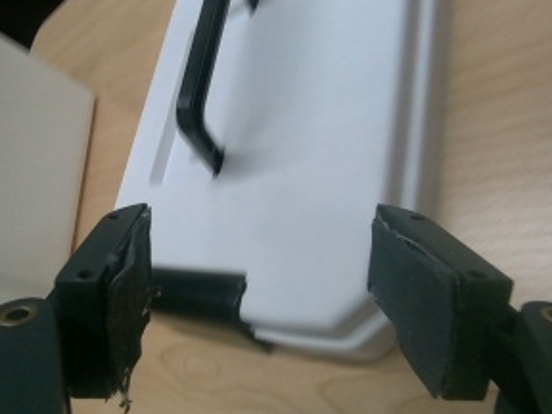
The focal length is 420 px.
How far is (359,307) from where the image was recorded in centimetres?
13.5

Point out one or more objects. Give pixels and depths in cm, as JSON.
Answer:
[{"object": "black clip", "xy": [198, 292], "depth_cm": 17.3}]

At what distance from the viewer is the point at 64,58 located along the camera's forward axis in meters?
0.530

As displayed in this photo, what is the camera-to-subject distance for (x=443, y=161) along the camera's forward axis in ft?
0.536

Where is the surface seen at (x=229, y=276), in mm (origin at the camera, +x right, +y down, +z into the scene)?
(-19, 28, 168)

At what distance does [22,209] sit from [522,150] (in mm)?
312

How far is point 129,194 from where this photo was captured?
9.53 inches

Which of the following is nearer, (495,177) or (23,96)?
(495,177)

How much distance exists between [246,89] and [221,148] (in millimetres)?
32

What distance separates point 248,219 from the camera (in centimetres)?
17.4

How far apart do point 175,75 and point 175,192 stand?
8.9 cm

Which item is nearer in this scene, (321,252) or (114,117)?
(321,252)

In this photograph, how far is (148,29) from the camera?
0.380 metres

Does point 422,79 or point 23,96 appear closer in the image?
point 422,79

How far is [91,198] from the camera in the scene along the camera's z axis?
33.8 centimetres

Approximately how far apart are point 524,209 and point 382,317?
57 millimetres

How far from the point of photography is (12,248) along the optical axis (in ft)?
0.920

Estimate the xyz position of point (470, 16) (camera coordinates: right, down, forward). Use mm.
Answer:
(77, -76, 177)
